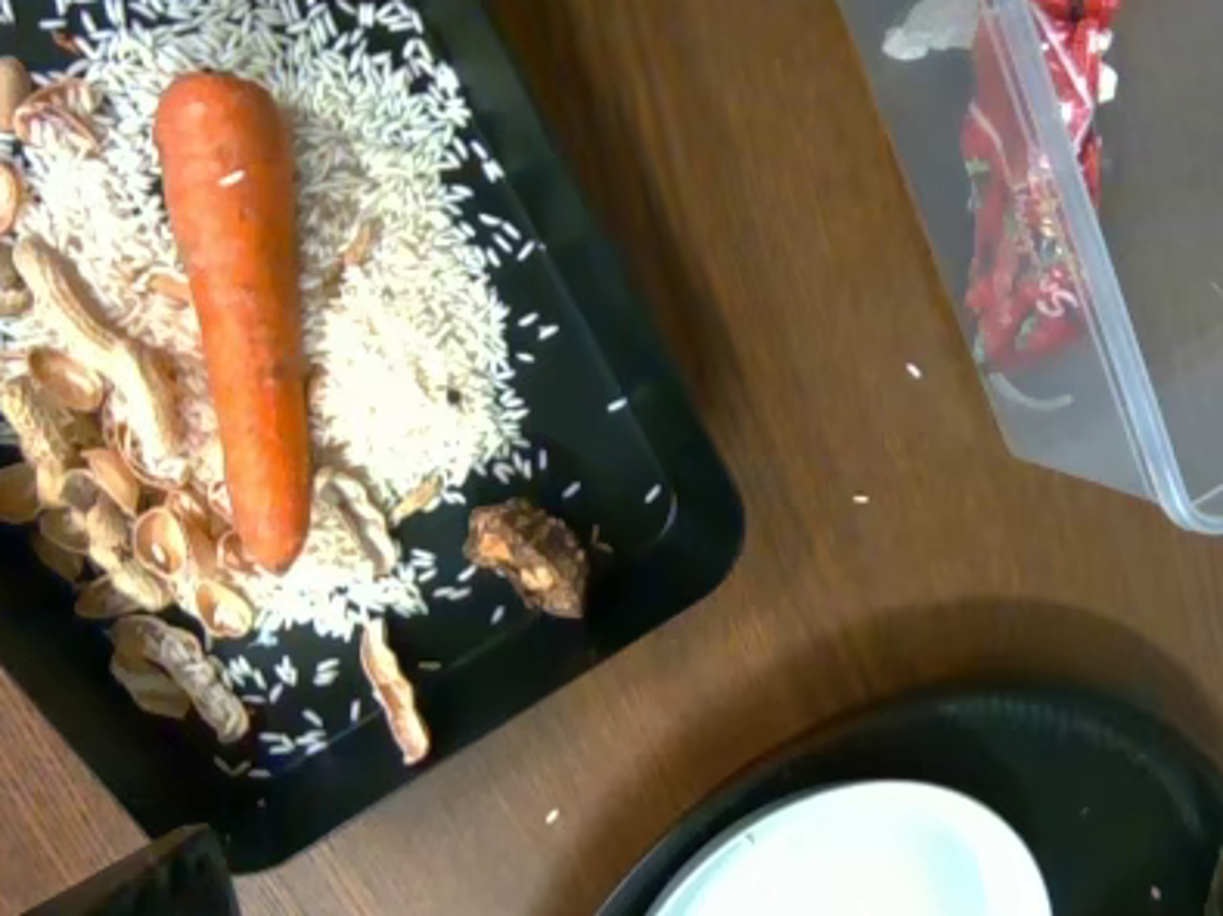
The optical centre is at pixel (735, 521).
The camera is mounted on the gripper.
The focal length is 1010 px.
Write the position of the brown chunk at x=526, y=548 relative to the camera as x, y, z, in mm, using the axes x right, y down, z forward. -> (-63, 8, 307)
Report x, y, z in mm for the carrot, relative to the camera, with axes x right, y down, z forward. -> (-127, -98, 249)
